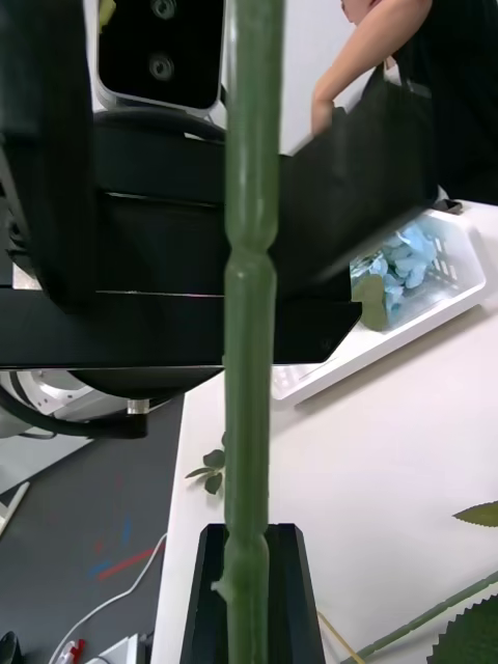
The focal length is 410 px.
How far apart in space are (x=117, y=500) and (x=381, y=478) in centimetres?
204.4

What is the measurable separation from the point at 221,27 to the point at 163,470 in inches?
87.04

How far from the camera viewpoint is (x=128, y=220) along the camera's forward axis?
0.107m

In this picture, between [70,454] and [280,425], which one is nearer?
[280,425]

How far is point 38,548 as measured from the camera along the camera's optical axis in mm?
2190

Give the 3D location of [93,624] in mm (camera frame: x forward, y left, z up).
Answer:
(1549, 575, -1118)

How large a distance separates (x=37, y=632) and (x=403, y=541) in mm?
1964

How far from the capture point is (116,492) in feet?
7.281

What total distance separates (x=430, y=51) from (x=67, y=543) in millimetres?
2502

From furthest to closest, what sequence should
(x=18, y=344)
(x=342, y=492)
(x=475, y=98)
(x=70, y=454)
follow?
1. (x=70, y=454)
2. (x=475, y=98)
3. (x=342, y=492)
4. (x=18, y=344)

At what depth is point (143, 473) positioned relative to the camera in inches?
87.90

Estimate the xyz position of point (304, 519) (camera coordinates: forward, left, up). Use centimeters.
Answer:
(44.1, -6.6, -20.2)

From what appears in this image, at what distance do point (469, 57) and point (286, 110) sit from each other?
107.1cm

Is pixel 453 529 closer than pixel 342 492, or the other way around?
pixel 453 529

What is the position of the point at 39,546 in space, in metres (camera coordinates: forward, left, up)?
(2.209, 1.115, -1.167)

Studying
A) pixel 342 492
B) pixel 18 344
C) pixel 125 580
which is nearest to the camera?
pixel 18 344

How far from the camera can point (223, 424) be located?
68.6 cm

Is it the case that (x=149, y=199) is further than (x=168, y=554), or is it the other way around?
(x=168, y=554)

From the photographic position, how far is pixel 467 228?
531 millimetres

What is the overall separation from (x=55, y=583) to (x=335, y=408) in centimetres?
196.5

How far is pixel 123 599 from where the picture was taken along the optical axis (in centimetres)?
157.0

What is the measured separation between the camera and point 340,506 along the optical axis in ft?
1.411

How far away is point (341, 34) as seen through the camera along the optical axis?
1856mm
